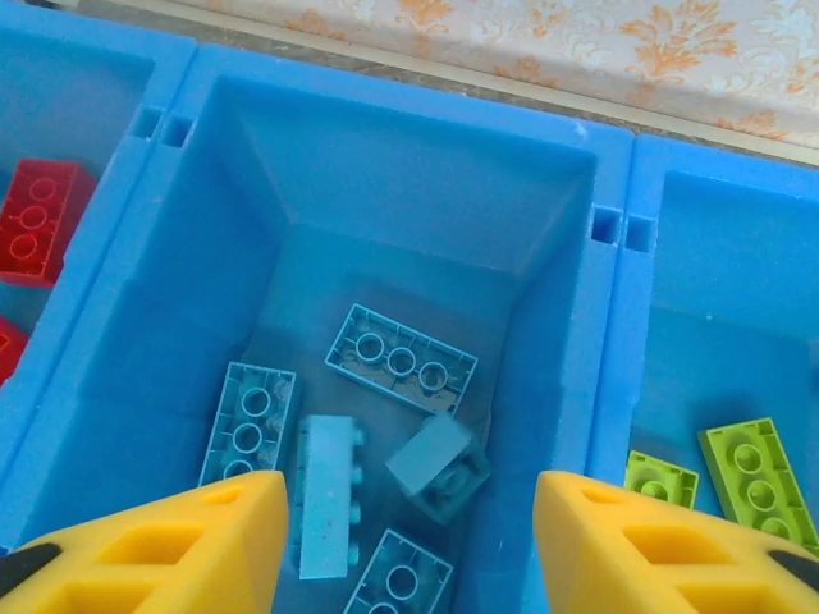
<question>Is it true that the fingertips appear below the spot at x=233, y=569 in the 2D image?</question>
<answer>no</answer>
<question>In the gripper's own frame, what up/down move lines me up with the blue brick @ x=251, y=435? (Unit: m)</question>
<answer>0.077 m down</answer>
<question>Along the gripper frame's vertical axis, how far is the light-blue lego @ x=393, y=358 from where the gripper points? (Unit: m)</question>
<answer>0.051 m down</answer>
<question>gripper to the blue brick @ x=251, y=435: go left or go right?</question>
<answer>left</answer>
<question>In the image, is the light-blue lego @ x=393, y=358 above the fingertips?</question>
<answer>yes</answer>
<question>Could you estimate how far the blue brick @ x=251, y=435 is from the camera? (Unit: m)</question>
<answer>0.224 m</answer>
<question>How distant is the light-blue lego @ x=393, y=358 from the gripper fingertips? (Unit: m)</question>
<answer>0.141 m</answer>
